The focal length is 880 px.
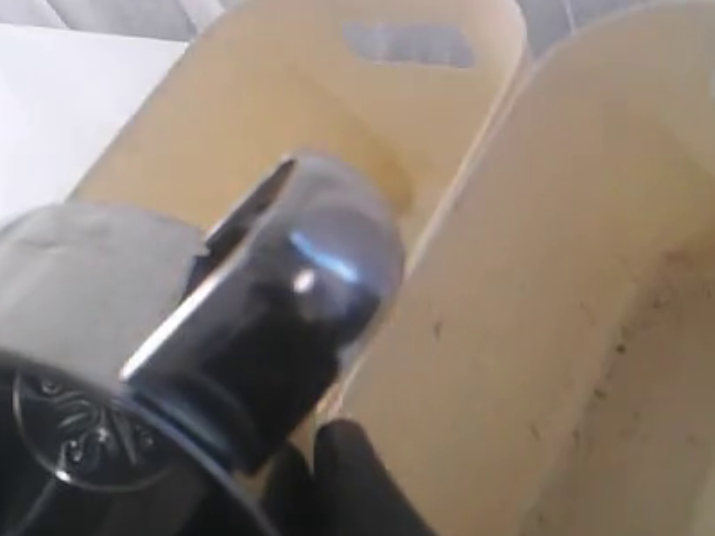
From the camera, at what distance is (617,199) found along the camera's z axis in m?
0.37

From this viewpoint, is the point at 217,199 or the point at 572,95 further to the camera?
the point at 217,199

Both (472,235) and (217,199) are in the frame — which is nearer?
(472,235)

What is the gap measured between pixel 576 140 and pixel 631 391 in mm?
115

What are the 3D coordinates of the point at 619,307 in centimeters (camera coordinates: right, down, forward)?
(11.6, 1.8, 40.7)

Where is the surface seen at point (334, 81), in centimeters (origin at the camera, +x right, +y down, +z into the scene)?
(-1.2, -9.5, 44.9)

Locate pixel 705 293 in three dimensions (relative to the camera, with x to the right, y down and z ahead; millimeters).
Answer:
(148, 11, 395)

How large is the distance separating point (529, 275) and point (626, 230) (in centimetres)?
5.6

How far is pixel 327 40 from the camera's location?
43.4 centimetres

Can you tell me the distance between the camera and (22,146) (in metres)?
0.70

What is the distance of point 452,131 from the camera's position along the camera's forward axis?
43.2 cm

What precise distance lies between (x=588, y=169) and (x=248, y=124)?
0.614 ft

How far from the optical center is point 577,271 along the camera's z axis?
384mm

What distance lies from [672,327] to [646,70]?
12.2cm

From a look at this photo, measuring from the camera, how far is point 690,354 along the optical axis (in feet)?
1.28

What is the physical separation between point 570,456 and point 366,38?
8.83 inches

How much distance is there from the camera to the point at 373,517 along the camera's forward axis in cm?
8.6

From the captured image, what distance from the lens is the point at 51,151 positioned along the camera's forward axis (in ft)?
2.24

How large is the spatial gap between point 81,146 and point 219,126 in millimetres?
260

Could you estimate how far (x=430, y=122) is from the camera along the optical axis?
0.43 m
